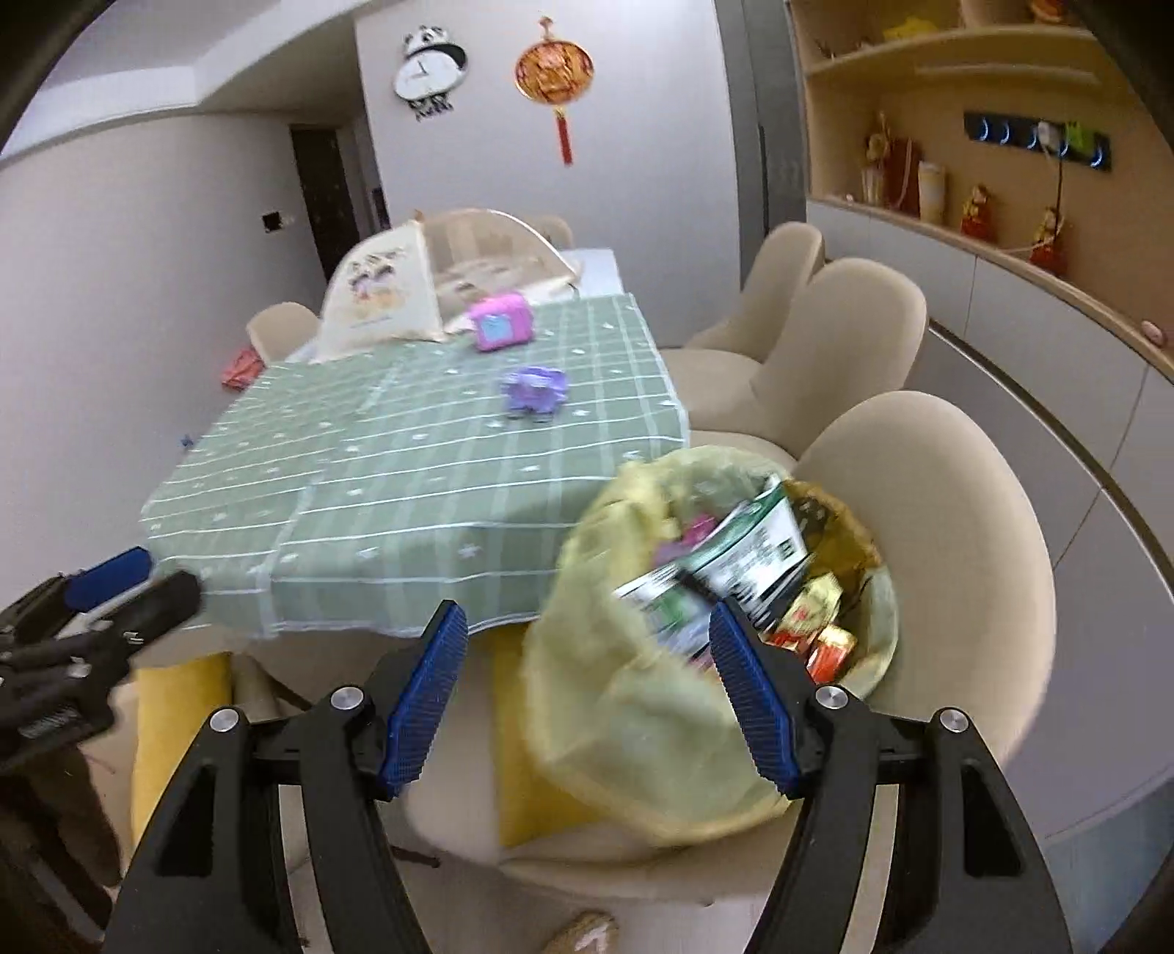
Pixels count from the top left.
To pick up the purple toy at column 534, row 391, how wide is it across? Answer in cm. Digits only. 7.7
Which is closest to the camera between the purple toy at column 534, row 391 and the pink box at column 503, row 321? purple toy
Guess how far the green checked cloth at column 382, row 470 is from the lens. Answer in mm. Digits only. 481
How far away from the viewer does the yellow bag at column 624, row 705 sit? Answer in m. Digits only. 0.212
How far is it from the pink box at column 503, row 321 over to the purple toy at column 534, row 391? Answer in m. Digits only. 0.246
